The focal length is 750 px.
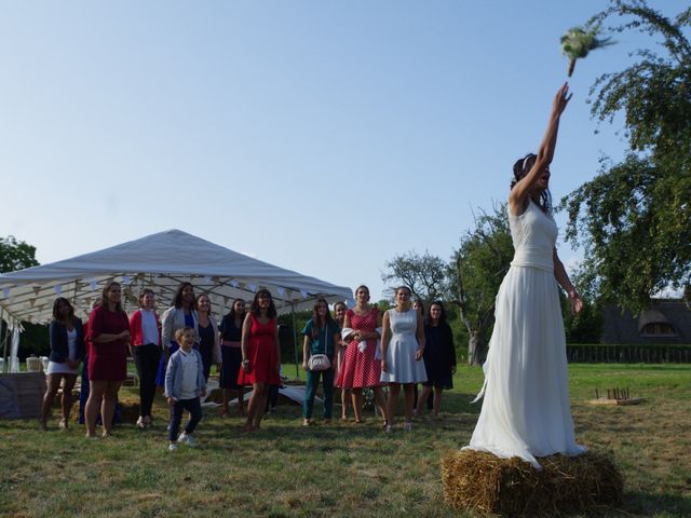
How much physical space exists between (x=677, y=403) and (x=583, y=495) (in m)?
10.4

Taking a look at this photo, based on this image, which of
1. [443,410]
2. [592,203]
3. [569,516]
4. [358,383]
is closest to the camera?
[569,516]

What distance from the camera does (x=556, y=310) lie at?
16.4ft

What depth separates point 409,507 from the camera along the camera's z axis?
494 centimetres

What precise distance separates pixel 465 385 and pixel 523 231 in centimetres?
1543

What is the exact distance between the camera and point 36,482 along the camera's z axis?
590cm

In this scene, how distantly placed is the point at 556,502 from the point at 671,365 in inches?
1839

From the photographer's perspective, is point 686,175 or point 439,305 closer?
point 439,305

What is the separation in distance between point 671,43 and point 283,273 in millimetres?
12269

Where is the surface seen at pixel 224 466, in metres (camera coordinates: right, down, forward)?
(-1.07, 1.82, 6.57)

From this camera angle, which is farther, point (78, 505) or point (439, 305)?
point (439, 305)

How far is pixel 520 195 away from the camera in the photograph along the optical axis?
487 cm

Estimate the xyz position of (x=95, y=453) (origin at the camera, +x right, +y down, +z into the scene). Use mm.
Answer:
(-2471, 1927, 7398)

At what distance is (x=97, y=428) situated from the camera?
9719mm

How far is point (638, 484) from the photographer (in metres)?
5.72

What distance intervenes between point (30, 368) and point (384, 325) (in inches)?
530

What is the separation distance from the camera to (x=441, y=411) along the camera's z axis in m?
11.8

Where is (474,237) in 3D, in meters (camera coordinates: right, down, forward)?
(9.83, -1.60, 57.00)

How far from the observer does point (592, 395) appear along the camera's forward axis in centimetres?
1614

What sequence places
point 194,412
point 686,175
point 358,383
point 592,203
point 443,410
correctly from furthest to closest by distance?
point 592,203, point 686,175, point 443,410, point 358,383, point 194,412

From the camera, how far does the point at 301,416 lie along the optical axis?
11.3 meters

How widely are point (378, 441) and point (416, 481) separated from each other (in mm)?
2263
